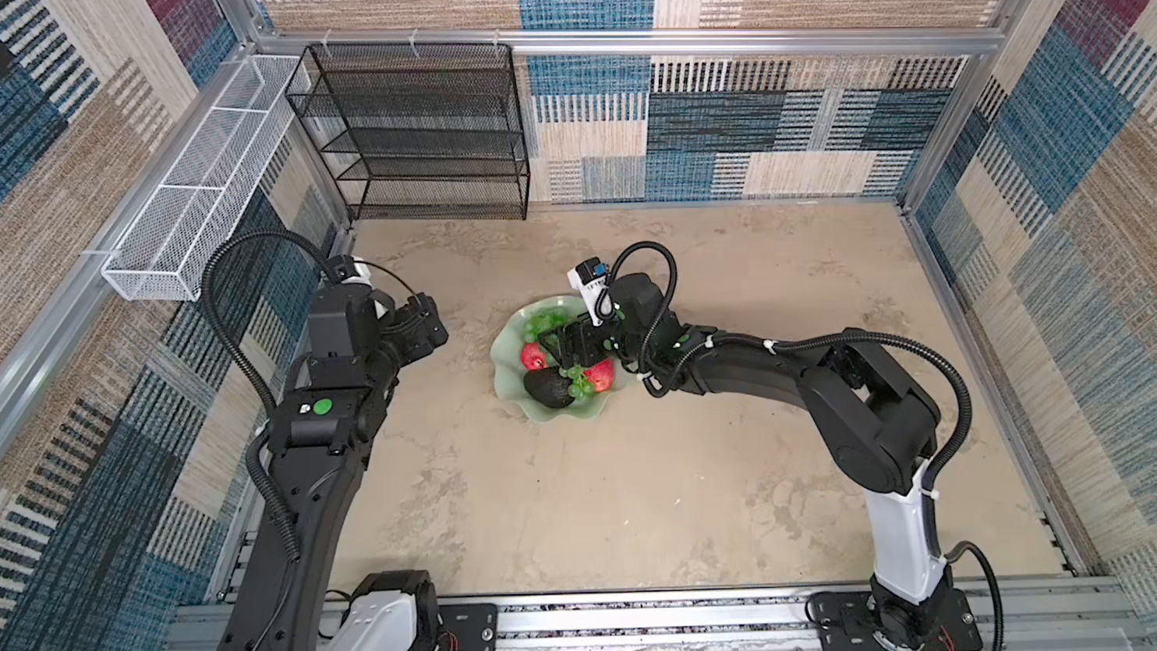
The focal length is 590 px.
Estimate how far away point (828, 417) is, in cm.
53.2
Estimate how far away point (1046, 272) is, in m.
0.897
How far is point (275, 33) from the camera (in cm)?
94.1
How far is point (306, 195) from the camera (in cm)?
113.6
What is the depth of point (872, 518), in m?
0.613
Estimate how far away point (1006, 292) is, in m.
0.991
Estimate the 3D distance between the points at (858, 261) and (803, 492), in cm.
47.5
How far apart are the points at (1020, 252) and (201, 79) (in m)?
1.282
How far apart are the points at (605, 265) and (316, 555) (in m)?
0.493
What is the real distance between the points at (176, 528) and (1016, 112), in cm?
137.1
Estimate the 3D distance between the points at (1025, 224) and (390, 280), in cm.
109.4
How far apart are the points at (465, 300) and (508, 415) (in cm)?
25.5
